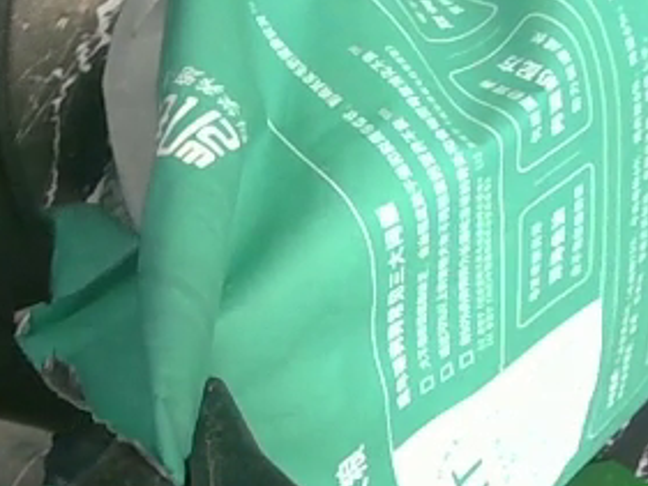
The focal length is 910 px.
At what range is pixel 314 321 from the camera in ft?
0.508

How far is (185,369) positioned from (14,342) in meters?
0.099

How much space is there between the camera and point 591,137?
204mm

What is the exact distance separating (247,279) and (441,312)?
0.045m

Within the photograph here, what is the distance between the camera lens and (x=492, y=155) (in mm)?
183

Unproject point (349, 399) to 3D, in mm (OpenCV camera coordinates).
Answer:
(4, 28, 162)

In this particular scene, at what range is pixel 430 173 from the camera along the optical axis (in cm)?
17.3

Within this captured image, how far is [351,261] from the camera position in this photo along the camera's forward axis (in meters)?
0.160

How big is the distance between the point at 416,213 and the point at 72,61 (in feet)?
0.751

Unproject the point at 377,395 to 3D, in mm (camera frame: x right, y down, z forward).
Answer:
(9, 28, 166)

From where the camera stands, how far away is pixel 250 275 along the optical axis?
0.148 m

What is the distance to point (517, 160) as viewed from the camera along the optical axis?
188 millimetres

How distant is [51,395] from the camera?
0.686 ft

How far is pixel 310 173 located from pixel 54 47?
8.88 inches

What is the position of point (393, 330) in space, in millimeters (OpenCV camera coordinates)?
(12, 16, 167)

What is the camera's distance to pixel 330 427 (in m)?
0.160

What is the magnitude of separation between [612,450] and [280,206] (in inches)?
14.66

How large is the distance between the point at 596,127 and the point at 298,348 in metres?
0.091
